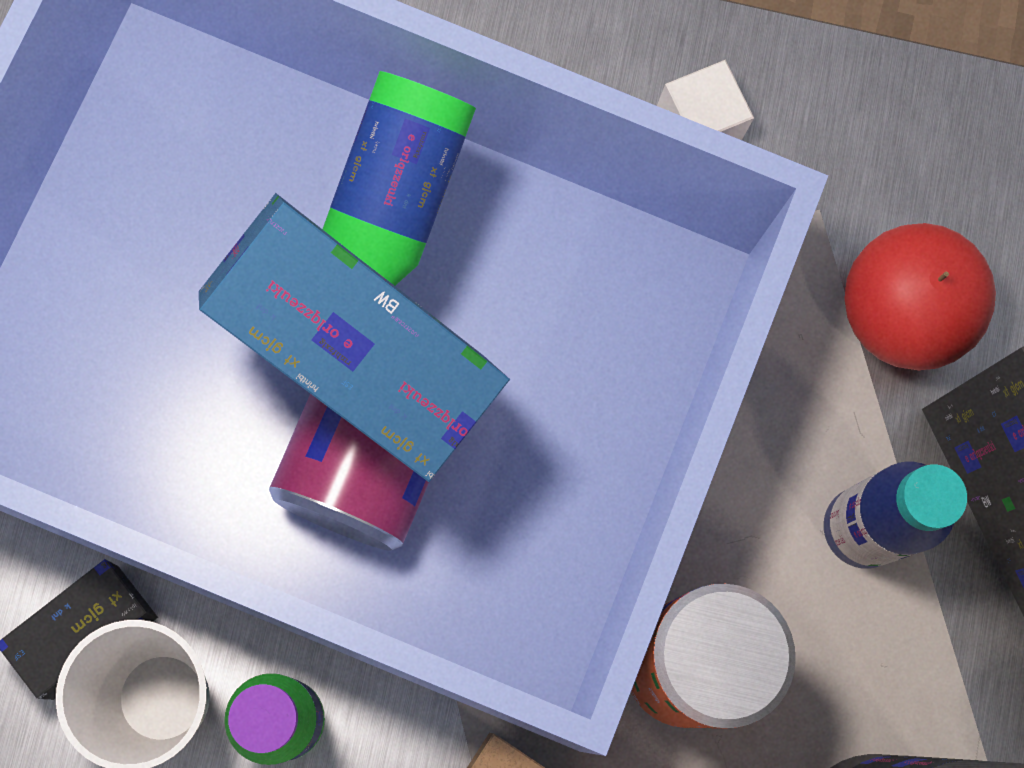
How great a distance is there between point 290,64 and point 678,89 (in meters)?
0.217

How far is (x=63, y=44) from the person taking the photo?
860mm

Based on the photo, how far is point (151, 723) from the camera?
0.857 meters

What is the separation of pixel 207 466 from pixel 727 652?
0.983 ft

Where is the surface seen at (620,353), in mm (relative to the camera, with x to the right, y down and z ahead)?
(60, -17, 911)

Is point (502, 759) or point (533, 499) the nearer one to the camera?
point (502, 759)

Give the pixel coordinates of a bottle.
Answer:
[894,514]

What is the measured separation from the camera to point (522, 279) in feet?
3.007

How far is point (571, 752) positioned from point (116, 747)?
233 millimetres

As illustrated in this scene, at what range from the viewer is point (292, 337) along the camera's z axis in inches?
28.85

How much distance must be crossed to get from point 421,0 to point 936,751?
0.503 m

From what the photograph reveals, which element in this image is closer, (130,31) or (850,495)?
(850,495)

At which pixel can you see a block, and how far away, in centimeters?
[709,100], 90.8 centimeters

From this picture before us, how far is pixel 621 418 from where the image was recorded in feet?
2.966

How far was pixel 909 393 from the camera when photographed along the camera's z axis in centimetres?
92.0

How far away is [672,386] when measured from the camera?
909mm

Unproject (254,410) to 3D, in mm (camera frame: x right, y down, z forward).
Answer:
(-139, 14, 893)

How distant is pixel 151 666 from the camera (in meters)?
0.862
